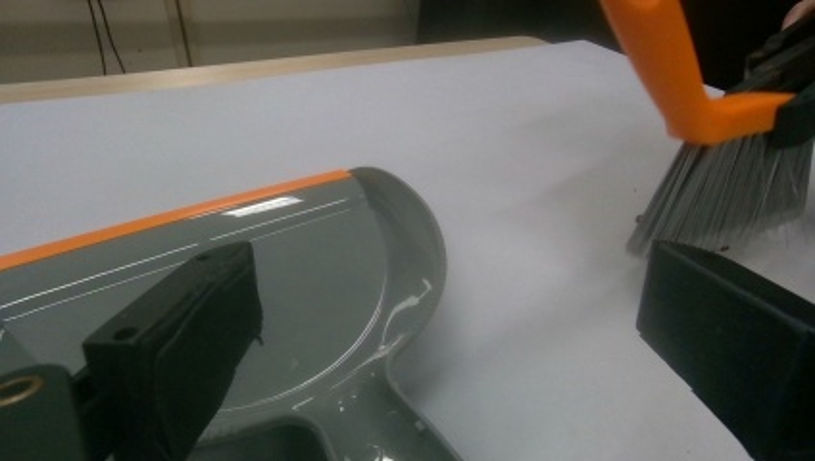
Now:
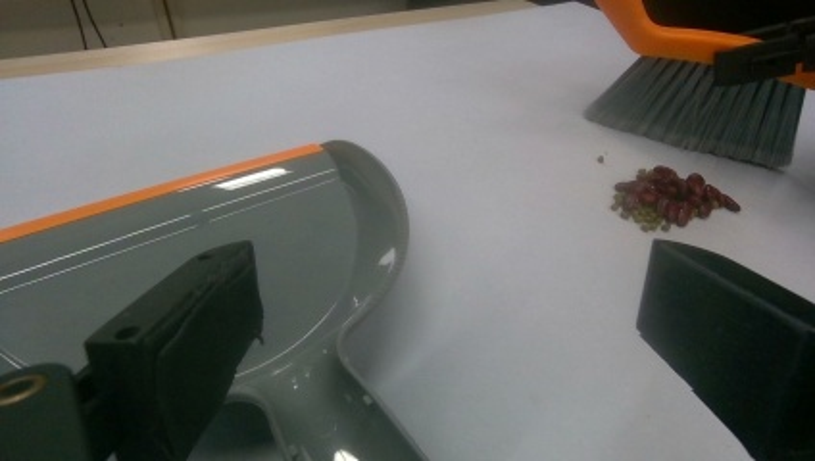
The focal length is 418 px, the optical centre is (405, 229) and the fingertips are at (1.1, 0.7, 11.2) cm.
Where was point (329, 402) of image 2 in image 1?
[376, 427]
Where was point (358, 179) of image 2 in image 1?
[385, 207]
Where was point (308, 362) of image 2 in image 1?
[355, 383]
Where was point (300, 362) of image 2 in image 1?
[347, 383]
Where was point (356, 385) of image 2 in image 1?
[405, 409]
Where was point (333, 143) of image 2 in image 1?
[361, 169]
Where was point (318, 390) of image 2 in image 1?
[365, 412]
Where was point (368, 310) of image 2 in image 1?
[412, 335]
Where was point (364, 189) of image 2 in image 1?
[390, 216]
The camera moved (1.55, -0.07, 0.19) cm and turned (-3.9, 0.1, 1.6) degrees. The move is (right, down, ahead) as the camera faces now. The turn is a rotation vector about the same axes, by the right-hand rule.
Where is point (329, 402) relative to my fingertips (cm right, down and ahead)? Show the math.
Same point in image 1: (376, 427)
Lens distortion: small
With the camera's turn undone = (376, 427) rotated by (3.9, -0.1, -1.6) degrees = (381, 394)
Disparity in x = 381 - 329 = 52 px
Pixels from centre = 381 - 405 = -24 px
Depth = (focal length · move right - pixels from centre · move ahead) / disparity = (418 · 1.55 - (-24) · 0.19) / 52 = (647.9 - (-4.56)) / 52 = 652.46 / 52 = 12.5 cm
Right of the camera = (x - centre x) · depth / focal length = (329 - 405) · 12.5 / 418 = -2.3 cm
Down from the camera = (y - centre y) · depth / focal length = (402 - 229) · 12.5 / 418 = 5.2 cm
From the fingertips = (right, down, depth) - fingertips = (-2.3, 5.2, 12.5) - (1.1, 0.7, 11.2) = (-3.4, 4.5, 1.3) cm
Would closing now pinch that exact spot? no
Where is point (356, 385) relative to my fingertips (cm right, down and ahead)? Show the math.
Same point in image 1: (405, 409)
Lens distortion: small
With the camera's turn undone = (405, 409) rotated by (3.9, -0.1, -1.6) degrees = (409, 376)
Disparity in x = 409 - 356 = 53 px
Pixels from centre = 409 - 405 = 4 px
Depth = (focal length · move right - pixels from centre · move ahead) / disparity = (418 · 1.55 - 4 · 0.19) / 53 = (647.9 - 0.76) / 53 = 647.14 / 53 = 12.2 cm
Right of the camera = (x - centre x) · depth / focal length = (356 - 405) · 12.2 / 418 = -1.4 cm
Down from the camera = (y - centre y) · depth / focal length = (385 - 229) · 12.2 / 418 = 4.6 cm
From the fingertips = (right, down, depth) - fingertips = (-1.4, 4.6, 12.2) - (1.1, 0.7, 11.2) = (-2.5, 3.9, 1.0) cm
Would closing now pinch that exact spot? no
